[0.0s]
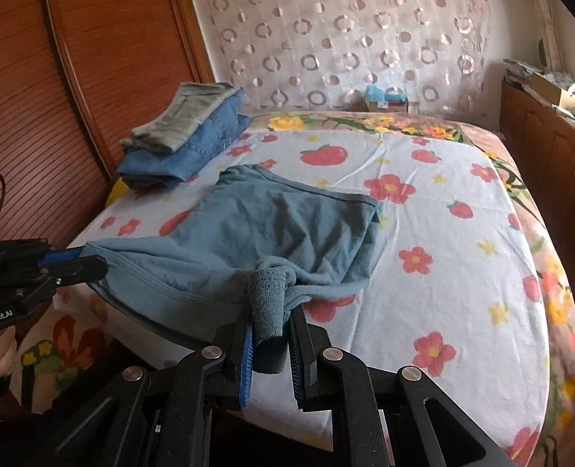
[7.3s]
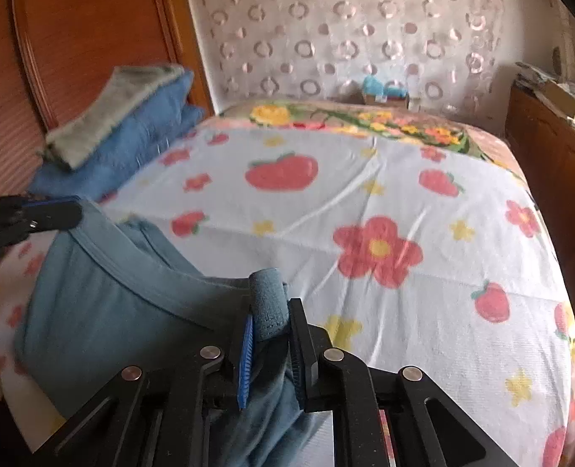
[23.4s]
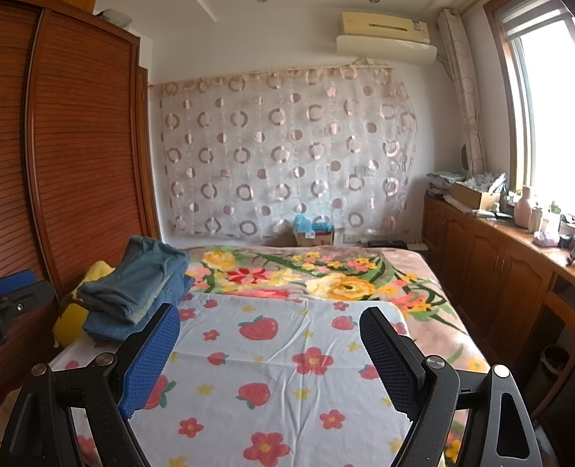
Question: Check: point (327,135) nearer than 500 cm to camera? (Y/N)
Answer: Y

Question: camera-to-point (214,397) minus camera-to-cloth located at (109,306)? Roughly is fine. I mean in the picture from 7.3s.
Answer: -8 cm

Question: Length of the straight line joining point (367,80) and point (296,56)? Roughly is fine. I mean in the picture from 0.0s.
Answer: 60 cm

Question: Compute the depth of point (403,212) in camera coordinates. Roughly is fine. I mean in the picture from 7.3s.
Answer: 21 cm

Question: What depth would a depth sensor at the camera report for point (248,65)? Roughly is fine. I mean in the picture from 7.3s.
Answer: 176 cm

